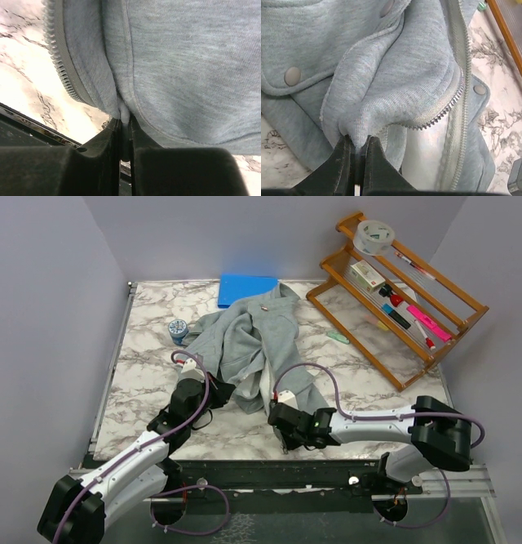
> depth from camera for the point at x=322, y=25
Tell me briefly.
Seen from the camera, the point at x=322, y=25 lies at a depth of 7.3 in.
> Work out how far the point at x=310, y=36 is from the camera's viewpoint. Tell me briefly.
In camera coordinates, the point at x=310, y=36 has a depth of 7.2 in.
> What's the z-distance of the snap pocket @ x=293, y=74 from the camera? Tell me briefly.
The snap pocket @ x=293, y=74 appears at a camera distance of 7.2 in.
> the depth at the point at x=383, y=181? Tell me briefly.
The point at x=383, y=181 lies at roughly 3.2 in from the camera.
